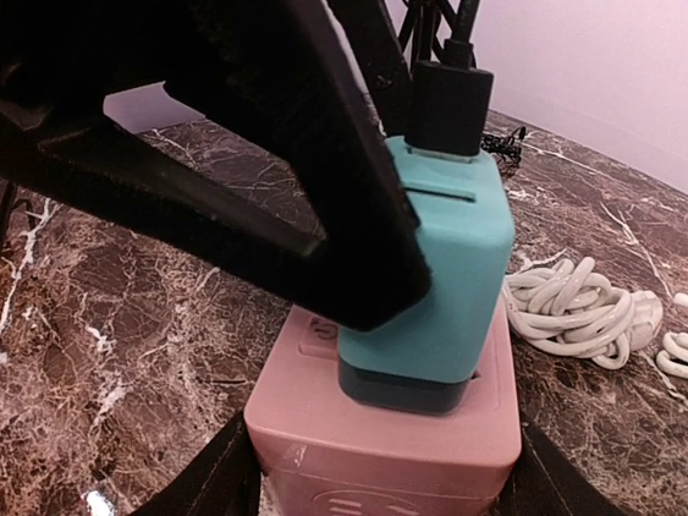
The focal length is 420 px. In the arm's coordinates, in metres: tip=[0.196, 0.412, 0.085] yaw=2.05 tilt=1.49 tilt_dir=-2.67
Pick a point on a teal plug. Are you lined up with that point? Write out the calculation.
Teal plug: at (460, 274)
Going straight down, the gripper lands at: (381, 436)
Error right in the picture ≈ 0.008 m
Error up in the picture ≈ -0.003 m
Picture right, in the arm's axes = (cos(yaw), sin(yaw)) = (cos(2.05), sin(2.05)) = (-0.461, 0.887)
Picture up, in the arm's axes = (-sin(yaw), cos(yaw)) = (-0.887, -0.461)
Move = error right · picture right + error up · picture up = 0.008 · (-0.461, 0.887) + (-0.003) · (-0.887, -0.461) = (-0.001, 0.008) m
Target = tip + move = (0.196, 0.412) + (-0.001, 0.008) = (0.195, 0.420) m
Length of the move = √((-0.001)² + 0.008²) = 0.008 m
Lined up (within 0.02 m)? 0.008 < 0.02, so yes
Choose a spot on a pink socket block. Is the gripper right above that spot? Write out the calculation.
Pink socket block: at (391, 431)
Going straight down, the gripper lands at: (381, 436)
Error right in the picture ≈ 0.001 m
Error up in the picture ≈ -0.009 m
Picture right, in the arm's axes = (cos(yaw), sin(yaw)) = (cos(2.05), sin(2.05)) = (-0.461, 0.887)
Picture up, in the arm's axes = (-sin(yaw), cos(yaw)) = (-0.887, -0.461)
Move = error right · picture right + error up · picture up = 0.001 · (-0.461, 0.887) + (-0.009) · (-0.887, -0.461) = (0.008, 0.005) m
Target = tip + move = (0.196, 0.412) + (0.008, 0.005) = (0.204, 0.417) m
Length of the move = √(0.008² + 0.005²) = 0.009 m
Lined up (within 0.02 m)? 0.009 < 0.02, so yes
